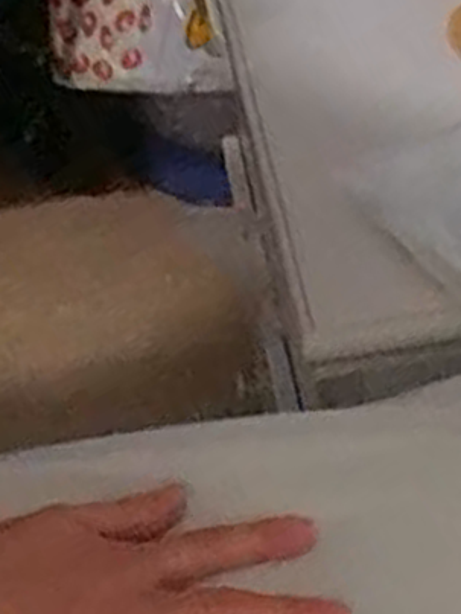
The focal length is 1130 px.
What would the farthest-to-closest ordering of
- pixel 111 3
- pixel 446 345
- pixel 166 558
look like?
pixel 111 3
pixel 446 345
pixel 166 558

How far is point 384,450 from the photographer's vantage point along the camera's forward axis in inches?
18.96

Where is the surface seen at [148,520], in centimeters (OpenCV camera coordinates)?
(-3.4, 8.8, 46.4)

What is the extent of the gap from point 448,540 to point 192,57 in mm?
812

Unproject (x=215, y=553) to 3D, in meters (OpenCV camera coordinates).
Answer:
(-0.006, 0.100, 0.453)

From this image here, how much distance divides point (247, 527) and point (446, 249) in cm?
18.8

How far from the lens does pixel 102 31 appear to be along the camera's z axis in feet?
3.96

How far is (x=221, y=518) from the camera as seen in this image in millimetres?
469

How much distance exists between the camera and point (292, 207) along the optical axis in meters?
0.62

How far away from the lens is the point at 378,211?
1.978 feet

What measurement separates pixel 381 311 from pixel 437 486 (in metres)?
0.12

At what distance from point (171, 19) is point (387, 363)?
72.0 centimetres

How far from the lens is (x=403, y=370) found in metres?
0.54

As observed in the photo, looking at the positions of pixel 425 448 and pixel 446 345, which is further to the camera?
pixel 446 345

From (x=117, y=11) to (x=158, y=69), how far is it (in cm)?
7.1

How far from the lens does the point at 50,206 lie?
129.7 cm

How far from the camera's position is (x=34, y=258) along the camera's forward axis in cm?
126.6

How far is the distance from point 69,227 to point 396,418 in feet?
2.81

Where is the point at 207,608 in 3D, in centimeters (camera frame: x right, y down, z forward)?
(-0.9, 11.7, 43.0)

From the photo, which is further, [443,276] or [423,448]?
[443,276]

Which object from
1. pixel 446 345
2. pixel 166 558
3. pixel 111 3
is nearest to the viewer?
pixel 166 558

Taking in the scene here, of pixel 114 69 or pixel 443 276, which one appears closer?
pixel 443 276

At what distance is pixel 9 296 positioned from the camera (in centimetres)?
123.4
